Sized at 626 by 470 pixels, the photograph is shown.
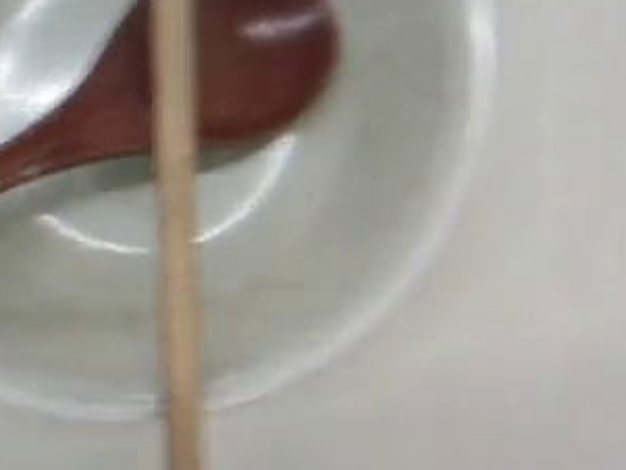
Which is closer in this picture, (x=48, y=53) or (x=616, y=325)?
(x=48, y=53)

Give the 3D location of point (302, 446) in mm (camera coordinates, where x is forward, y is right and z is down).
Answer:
(252, -3, 52)

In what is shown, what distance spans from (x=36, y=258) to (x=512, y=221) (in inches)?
4.61

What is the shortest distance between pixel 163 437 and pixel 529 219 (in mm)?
107

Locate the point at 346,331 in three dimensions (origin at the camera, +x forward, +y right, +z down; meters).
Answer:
(0.197, 0.006, 0.019)

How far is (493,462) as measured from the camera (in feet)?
0.859

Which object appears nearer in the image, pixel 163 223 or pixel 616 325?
pixel 163 223

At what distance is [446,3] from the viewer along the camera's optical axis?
205mm

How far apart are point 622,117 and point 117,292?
0.137m

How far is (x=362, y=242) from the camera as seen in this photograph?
20.9cm

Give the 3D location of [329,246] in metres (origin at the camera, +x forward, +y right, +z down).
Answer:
(0.219, 0.004, 0.002)

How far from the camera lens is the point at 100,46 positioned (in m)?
0.238

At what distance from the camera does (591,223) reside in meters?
0.267

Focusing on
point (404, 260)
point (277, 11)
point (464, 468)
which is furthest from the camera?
point (464, 468)

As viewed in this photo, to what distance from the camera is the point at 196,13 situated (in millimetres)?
221

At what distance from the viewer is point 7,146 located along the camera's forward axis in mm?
200

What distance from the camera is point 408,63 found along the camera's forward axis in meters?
0.215

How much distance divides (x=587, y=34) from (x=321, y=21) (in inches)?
3.01

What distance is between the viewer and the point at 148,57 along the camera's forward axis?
0.708ft

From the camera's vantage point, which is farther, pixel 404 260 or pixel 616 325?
pixel 616 325

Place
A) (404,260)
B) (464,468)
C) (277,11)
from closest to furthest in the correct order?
(404,260)
(277,11)
(464,468)
